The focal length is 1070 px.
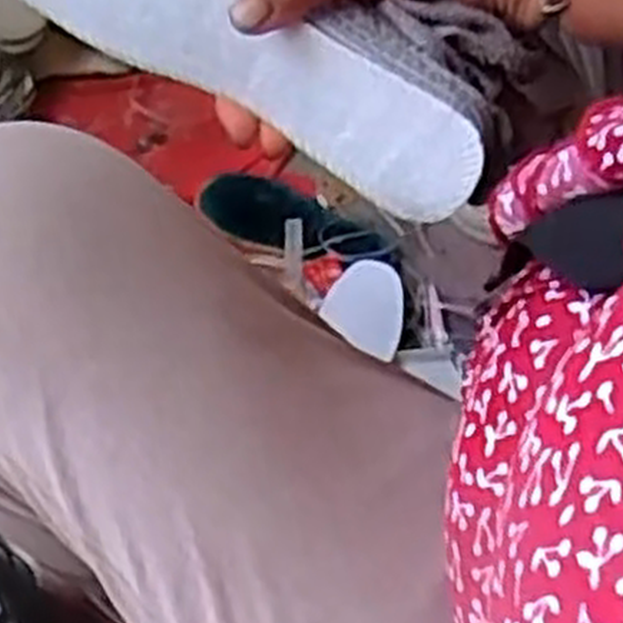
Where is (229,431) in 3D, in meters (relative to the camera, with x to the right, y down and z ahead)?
(-0.027, 0.039, 0.346)

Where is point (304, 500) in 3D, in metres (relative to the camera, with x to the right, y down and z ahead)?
(-0.002, 0.062, 0.349)

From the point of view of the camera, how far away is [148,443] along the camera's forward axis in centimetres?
34.3

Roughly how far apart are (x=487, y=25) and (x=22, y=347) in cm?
22.0

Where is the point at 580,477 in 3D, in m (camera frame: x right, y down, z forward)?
(0.057, 0.036, 0.231)

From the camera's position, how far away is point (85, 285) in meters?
0.35

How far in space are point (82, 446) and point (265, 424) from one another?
2.42 inches

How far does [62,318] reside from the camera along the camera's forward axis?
342 mm

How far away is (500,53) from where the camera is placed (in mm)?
434

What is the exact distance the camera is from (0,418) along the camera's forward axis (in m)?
0.35

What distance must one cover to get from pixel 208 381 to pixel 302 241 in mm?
537

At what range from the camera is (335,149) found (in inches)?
17.23

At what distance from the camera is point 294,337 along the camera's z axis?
392 millimetres

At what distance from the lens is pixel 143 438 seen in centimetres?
34.2

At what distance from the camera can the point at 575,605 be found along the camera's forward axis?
0.22 m
